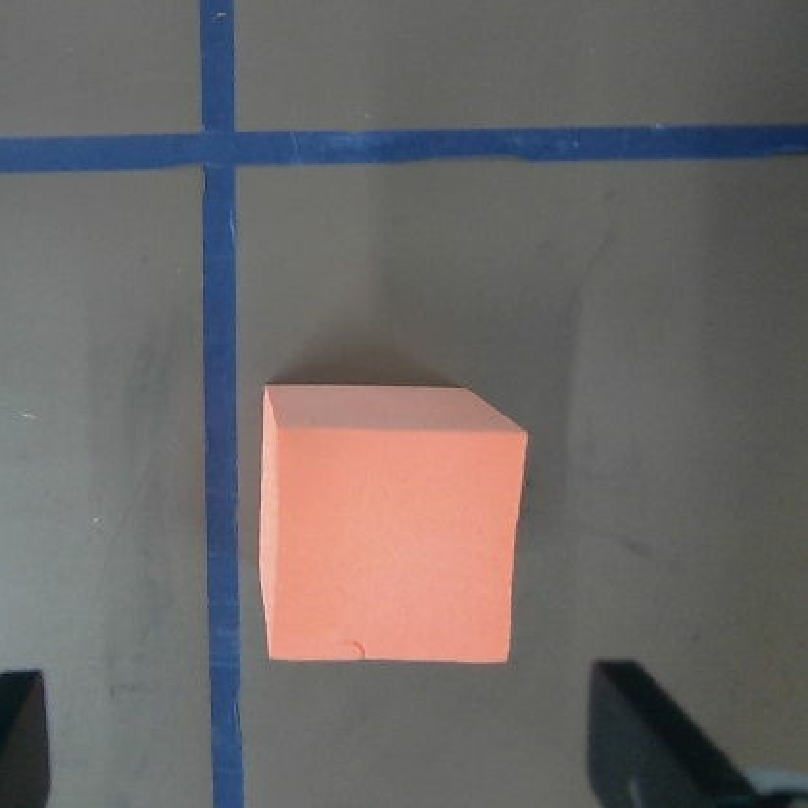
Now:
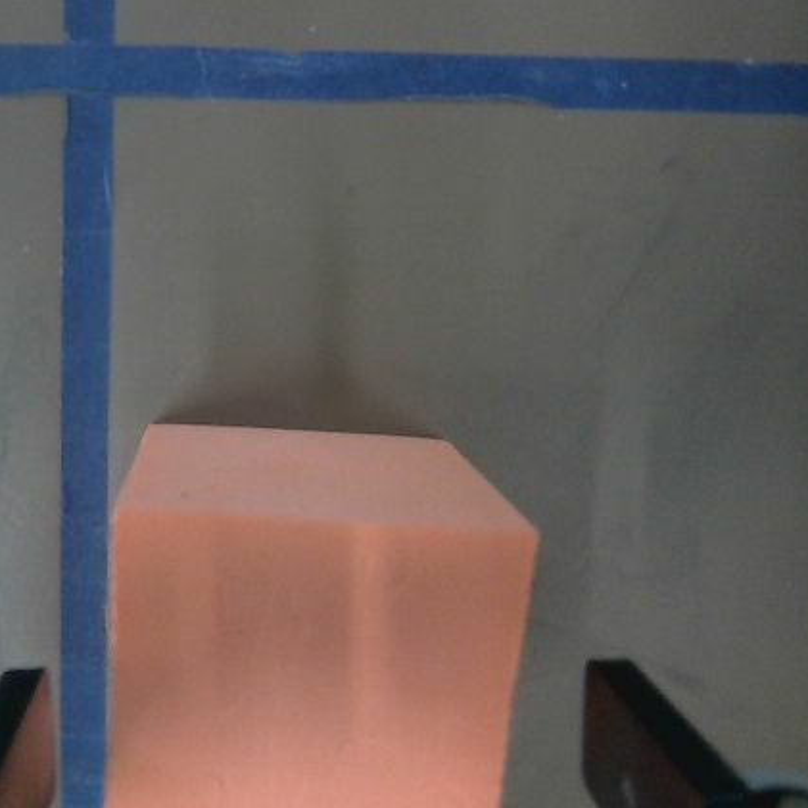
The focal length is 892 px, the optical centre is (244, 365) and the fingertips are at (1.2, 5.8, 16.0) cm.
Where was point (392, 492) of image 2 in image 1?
[435, 418]
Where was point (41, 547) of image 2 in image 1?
[191, 473]
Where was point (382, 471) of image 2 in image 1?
[427, 407]
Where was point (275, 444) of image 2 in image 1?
[353, 394]
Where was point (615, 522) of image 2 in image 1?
[583, 441]
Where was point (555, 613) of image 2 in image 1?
[545, 503]
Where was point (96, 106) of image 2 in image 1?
[224, 173]
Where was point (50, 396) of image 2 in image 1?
[196, 369]
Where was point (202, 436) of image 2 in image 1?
[304, 390]
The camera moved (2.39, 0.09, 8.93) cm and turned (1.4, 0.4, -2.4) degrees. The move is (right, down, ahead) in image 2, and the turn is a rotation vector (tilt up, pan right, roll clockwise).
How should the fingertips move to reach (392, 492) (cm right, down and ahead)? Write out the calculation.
Same point in image 1: (435, 418)
Lens distortion: small
Corrected for the turn = (435, 418) rotated by (-1.4, -0.4, 2.4) degrees = (426, 448)
Disparity in y = 448 − 492 = -44 px
Pixels from centre = 448 − 365 = 83 px
Depth = (focal length × move down − pixels from centre × move ahead) / disparity = (892 × 0.09 − 83 × 8.93) / (-44) = (80.28 − 741.19) / (-44) = -660.91 / (-44) = 15.0 cm
Right of the camera = (x − centre x) × depth / focal length = (392 − 244) × 15.0 / 892 = 2.5 cm
Down from the camera = (y − centre y) × depth / focal length = (492 − 365) × 15.0 / 892 = 2.1 cm
Offset = (right, down, depth) − fingertips = (2.5, 2.1, 15.0) − (1.2, 5.8, 16.0) = (1.3, -3.7, -1.0) cm
Between the fingers? no
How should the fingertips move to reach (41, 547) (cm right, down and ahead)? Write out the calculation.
Same point in image 1: (191, 473)
Lens distortion: small
Corrected for the turn = (191, 473) rotated by (-1.4, -0.4, 2.4) degrees = (180, 493)
Disparity in x = 180 − 41 = 139 px
Pixels from centre = 180 − 244 = -64 px
Depth = (focal length × move right − pixels from centre × move ahead) / disparity = (892 × 2.39 − (-64) × 8.93) / 139 = (2131.88 − (-571.52)) / 139 = 2703.4 / 139 = 19.4 cm
Right of the camera = (x − centre x) × depth / focal length = (41 − 244) × 19.4 / 892 = -4.4 cm
Down from the camera = (y − centre y) × depth / focal length = (547 − 365) × 19.4 / 892 = 4.0 cm
Offset = (right, down, depth) − fingertips = (-4.4, 4.0, 19.4) − (1.2, 5.8, 16.0) = (-5.6, -1.8, 3.4) cm
Between the fingers? no
